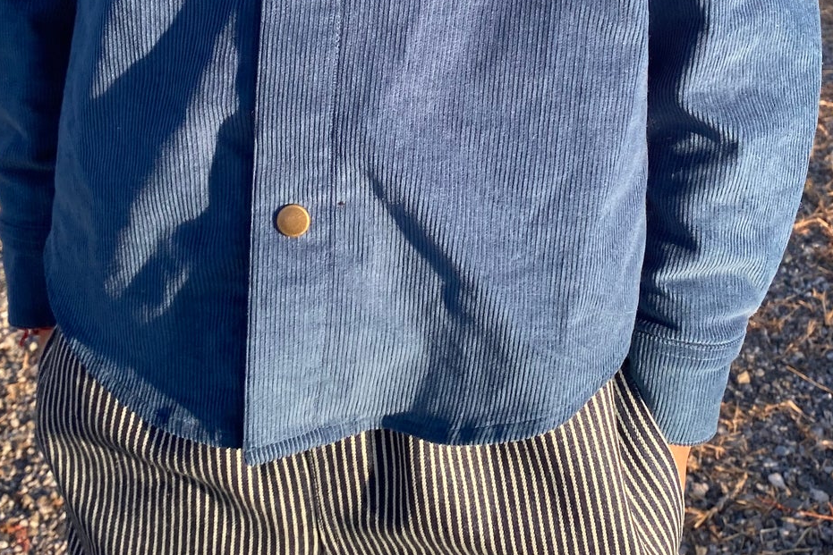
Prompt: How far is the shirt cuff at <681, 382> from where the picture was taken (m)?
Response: 0.756 m

